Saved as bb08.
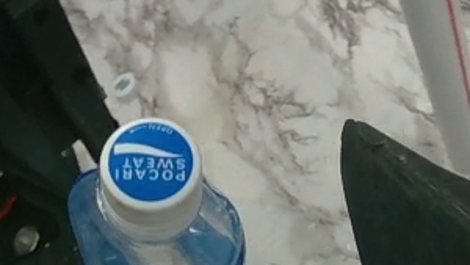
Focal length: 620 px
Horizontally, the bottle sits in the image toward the left.
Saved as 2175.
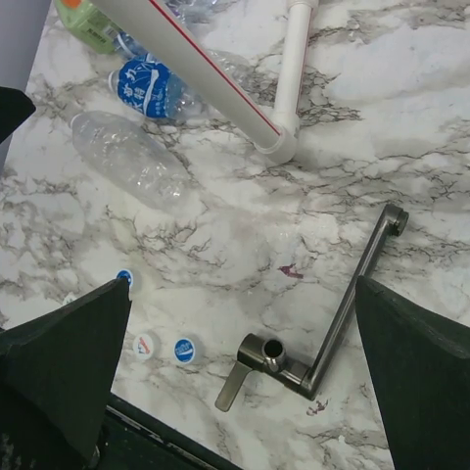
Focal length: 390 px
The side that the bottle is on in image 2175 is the left.
